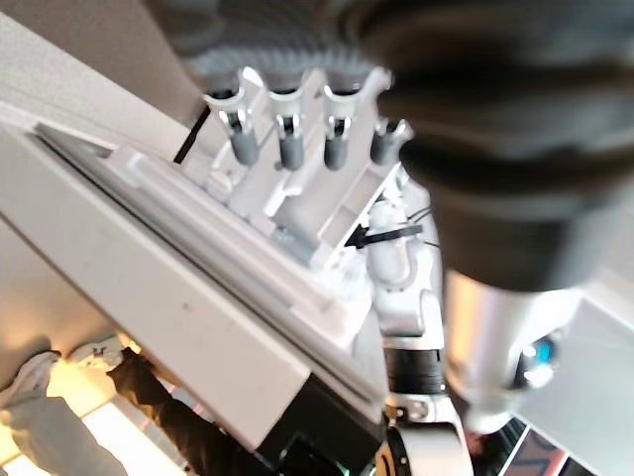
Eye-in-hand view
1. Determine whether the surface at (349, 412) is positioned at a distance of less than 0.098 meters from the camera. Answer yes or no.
no
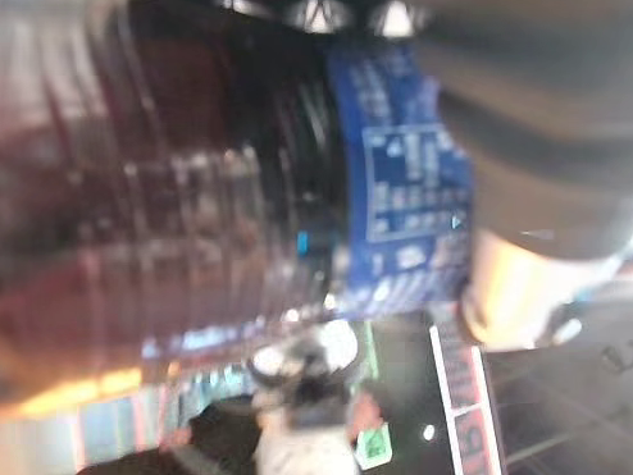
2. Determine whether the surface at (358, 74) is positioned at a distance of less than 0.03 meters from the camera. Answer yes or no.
no
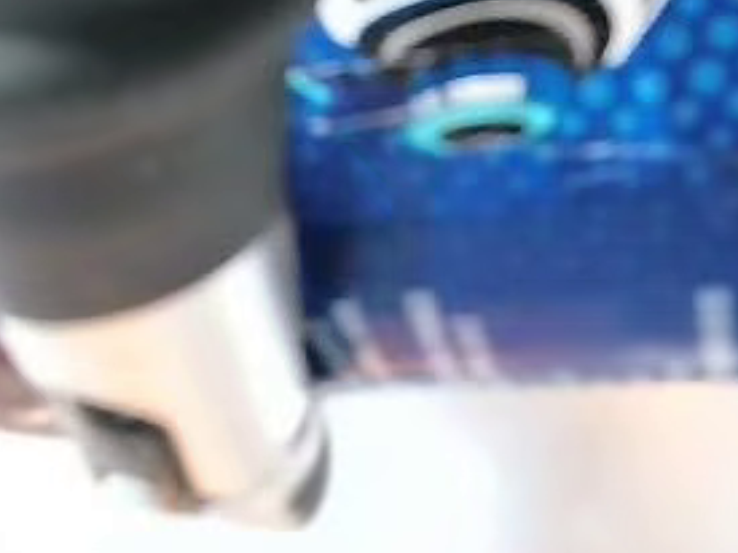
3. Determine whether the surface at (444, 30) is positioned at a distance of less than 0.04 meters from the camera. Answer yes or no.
no
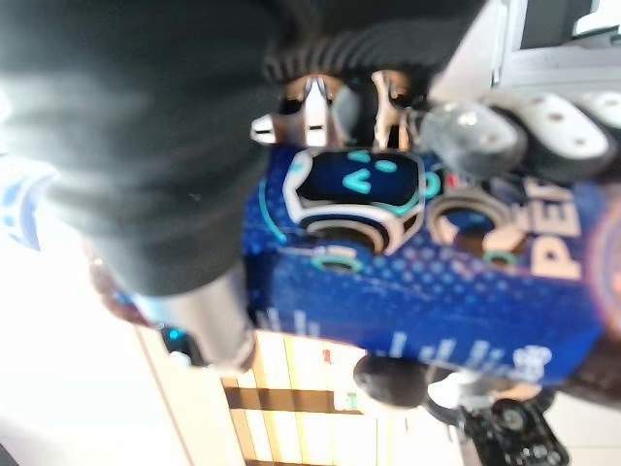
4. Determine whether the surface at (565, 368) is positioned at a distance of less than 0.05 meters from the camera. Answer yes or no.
no
